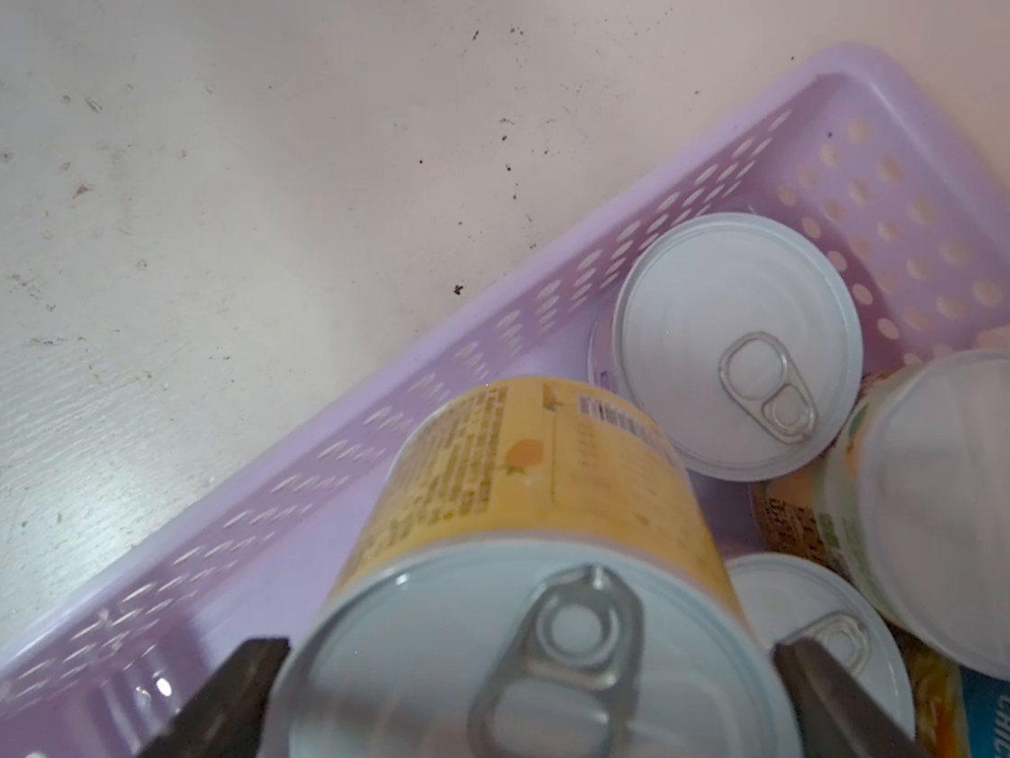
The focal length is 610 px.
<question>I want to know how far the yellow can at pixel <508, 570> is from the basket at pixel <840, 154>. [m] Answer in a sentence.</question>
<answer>Taking depth into account, the yellow can at pixel <508, 570> and the basket at pixel <840, 154> are 0.18 metres apart.</answer>
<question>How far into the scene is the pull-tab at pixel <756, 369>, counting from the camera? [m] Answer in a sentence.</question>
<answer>From the look of it, the pull-tab at pixel <756, 369> is 0.18 metres from the camera.</answer>
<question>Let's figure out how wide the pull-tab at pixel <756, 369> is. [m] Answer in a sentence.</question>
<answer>The real width of the pull-tab at pixel <756, 369> is roughly 0.02 metres.</answer>
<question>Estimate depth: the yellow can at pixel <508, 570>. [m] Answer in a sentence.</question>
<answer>From the look of it, the yellow can at pixel <508, 570> is 0.09 metres from the camera.</answer>
